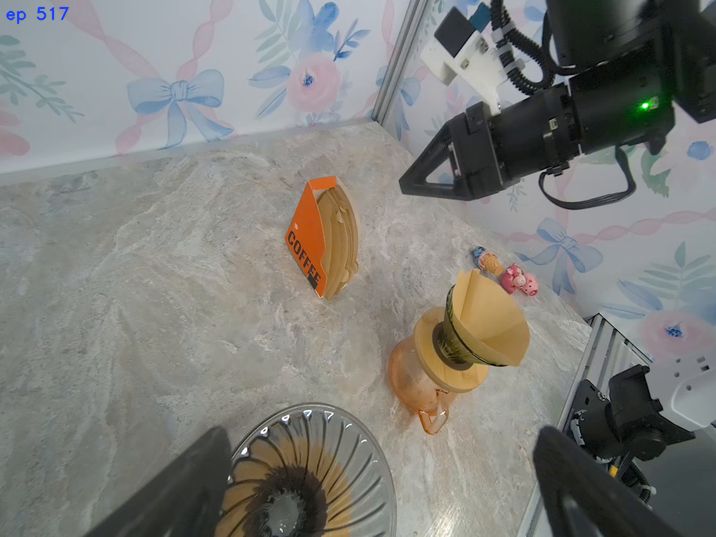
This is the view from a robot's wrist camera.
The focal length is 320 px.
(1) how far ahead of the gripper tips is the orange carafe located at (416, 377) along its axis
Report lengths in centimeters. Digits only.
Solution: 23.6
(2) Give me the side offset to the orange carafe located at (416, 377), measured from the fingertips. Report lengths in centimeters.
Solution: right by 4.3
